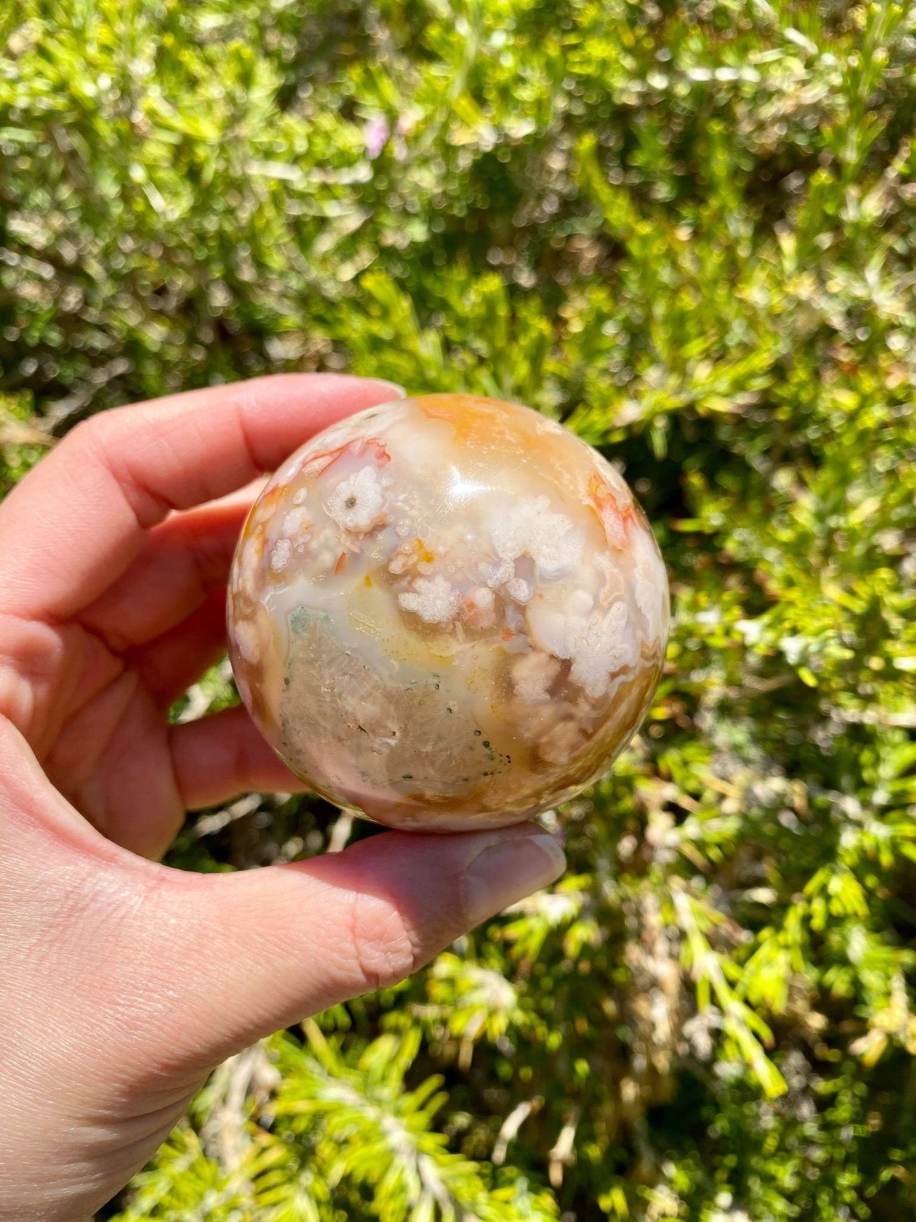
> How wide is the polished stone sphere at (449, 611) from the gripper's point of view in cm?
Roughly 6.3 cm.
